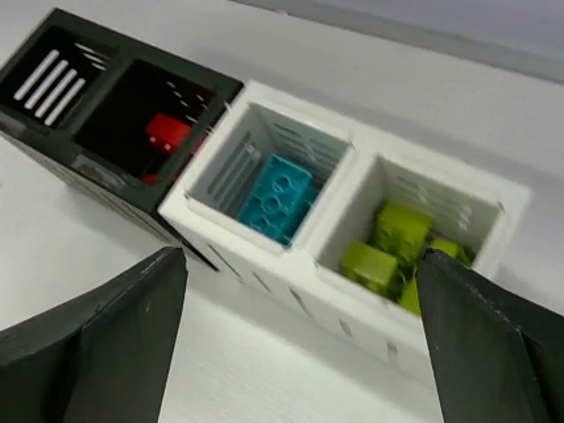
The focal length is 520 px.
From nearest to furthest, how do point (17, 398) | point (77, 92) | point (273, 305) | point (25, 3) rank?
point (17, 398) → point (273, 305) → point (77, 92) → point (25, 3)

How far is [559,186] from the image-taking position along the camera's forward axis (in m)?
0.399

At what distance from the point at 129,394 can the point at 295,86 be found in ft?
1.364

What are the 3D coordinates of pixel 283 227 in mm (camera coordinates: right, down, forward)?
(2, 10, 346)

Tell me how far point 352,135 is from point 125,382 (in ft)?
0.756

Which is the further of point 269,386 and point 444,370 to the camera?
point 269,386

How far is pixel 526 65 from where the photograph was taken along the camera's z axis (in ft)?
1.498

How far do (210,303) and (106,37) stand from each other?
0.221 metres

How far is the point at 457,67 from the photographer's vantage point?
46.1 cm

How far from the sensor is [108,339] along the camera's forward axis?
0.317ft

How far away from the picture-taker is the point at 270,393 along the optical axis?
0.387 m

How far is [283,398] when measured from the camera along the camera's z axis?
38.4 centimetres

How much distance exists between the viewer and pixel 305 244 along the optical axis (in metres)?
0.287

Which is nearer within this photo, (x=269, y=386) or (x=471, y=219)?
(x=471, y=219)

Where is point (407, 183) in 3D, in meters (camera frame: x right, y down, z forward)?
(0.076, -0.017, 0.309)

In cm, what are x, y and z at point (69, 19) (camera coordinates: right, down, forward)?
(-16.6, -15.0, 40.2)

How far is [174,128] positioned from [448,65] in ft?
0.831

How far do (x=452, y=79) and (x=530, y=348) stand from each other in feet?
1.386

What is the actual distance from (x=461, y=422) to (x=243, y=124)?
256 mm

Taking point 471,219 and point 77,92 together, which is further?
point 77,92

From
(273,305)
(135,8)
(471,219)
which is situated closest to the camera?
(471,219)

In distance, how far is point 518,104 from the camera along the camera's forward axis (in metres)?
0.434

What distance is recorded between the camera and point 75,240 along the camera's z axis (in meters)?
0.476
